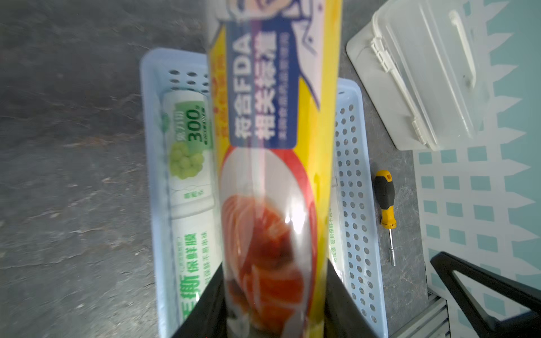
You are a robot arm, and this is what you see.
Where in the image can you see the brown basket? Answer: I don't see the brown basket anywhere in the frame.
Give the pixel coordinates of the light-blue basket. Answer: x=352, y=181
